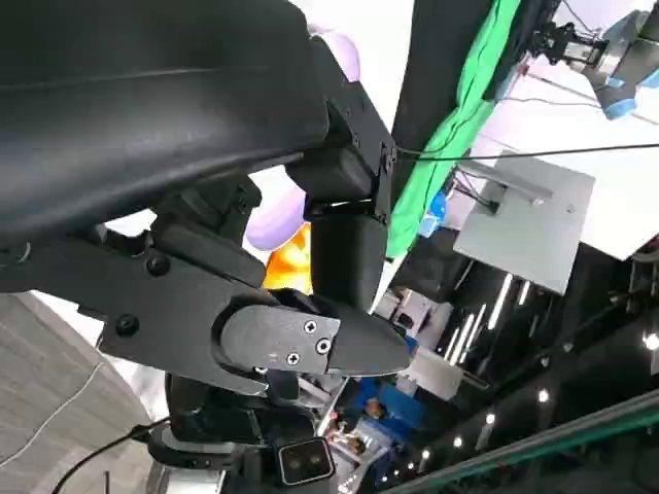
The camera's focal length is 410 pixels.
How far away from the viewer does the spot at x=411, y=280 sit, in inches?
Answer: Somewhere near 86.7 in.
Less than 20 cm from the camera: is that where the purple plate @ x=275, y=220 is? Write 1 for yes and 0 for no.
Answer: 0
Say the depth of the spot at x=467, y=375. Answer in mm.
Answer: The depth is 4664 mm.
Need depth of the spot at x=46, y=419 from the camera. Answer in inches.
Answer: The spot at x=46, y=419 sits about 54.9 in away.
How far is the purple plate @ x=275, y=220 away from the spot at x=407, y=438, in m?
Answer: It's about 5.169 m.
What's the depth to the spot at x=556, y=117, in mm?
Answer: About 1626 mm from the camera.
